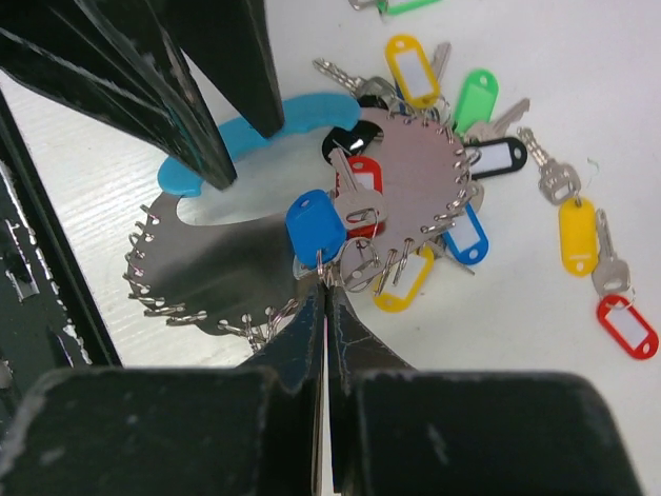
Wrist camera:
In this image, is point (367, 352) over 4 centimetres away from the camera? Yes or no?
Yes
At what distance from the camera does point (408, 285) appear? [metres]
0.241 metres
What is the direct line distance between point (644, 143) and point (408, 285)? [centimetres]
17.9 centimetres
